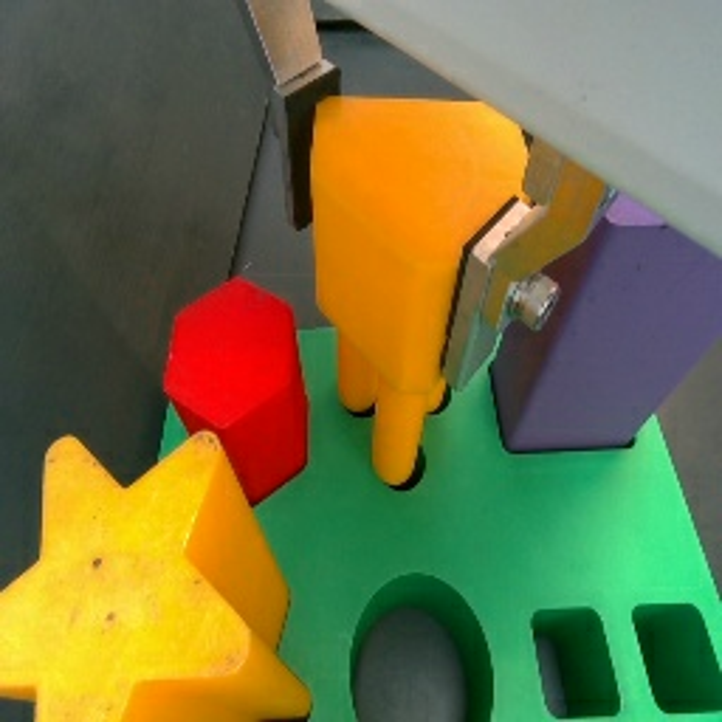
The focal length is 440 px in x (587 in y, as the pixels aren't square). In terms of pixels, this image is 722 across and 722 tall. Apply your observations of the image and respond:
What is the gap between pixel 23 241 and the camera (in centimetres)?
20.9

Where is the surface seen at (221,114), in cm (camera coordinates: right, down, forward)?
(-10.1, -14.4, 33.7)

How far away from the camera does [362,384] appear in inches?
7.57

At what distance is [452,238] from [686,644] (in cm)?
16.5

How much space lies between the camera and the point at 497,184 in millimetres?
127

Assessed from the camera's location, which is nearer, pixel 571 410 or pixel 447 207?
pixel 447 207

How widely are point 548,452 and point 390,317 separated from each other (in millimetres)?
108

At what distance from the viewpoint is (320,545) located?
0.182 meters

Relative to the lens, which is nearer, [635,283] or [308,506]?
[635,283]

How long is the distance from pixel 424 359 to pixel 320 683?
98 mm

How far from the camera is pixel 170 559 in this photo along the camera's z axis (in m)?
0.081

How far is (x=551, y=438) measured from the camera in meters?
0.191

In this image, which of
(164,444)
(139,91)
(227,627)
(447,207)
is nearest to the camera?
(227,627)

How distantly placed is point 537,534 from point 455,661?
6.2 centimetres

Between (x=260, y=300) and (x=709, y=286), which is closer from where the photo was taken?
(x=709, y=286)

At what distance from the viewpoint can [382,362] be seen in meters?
0.148

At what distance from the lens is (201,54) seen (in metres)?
0.337

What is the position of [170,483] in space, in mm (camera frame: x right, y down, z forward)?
(-36, 18, 87)

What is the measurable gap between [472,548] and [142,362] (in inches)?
7.22

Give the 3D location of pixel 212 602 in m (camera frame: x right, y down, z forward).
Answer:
(-0.025, 0.032, 0.078)

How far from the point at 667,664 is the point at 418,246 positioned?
181 millimetres

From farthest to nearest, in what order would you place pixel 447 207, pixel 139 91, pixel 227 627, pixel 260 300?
pixel 139 91 > pixel 260 300 > pixel 447 207 > pixel 227 627

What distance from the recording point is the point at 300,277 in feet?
1.018
